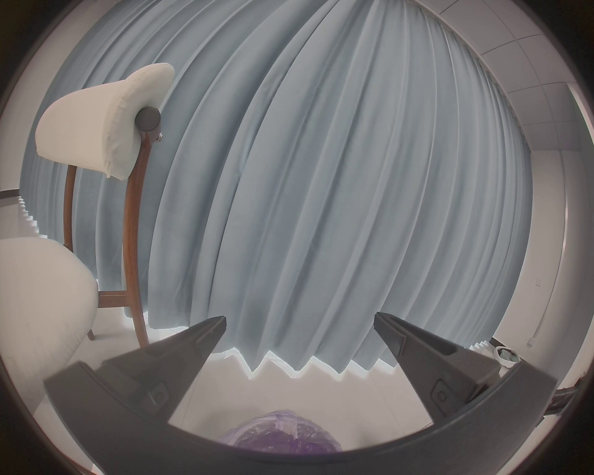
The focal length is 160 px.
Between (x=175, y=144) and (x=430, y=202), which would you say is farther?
(x=430, y=202)

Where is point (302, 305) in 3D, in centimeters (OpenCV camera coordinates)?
(1.8, 24.7, 56.0)

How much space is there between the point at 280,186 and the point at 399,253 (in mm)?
468

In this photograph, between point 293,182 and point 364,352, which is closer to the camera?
point 293,182

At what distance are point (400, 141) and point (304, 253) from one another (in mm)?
574

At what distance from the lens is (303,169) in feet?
1.491

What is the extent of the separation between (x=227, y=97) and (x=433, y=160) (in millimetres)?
809

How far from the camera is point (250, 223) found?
44.1cm

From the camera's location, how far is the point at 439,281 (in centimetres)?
58.0

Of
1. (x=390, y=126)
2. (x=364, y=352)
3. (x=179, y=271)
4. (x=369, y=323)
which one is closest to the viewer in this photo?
(x=390, y=126)

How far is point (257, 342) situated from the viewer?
1.584 feet

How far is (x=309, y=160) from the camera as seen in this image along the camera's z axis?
0.440 meters

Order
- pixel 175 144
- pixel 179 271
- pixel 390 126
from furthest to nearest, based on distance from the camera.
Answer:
pixel 179 271 > pixel 390 126 > pixel 175 144

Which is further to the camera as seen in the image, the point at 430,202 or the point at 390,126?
the point at 430,202

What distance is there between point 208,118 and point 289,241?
42.2cm

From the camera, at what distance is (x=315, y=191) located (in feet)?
1.386

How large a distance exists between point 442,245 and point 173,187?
3.482 ft

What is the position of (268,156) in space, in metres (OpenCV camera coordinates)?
(-0.078, -0.222, 0.406)

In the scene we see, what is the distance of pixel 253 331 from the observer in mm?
507

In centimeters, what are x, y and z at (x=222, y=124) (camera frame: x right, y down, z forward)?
(-21.4, -32.5, 37.6)

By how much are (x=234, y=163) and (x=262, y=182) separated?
0.298 feet

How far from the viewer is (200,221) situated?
18.19 inches

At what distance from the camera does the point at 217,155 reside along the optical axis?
0.406m
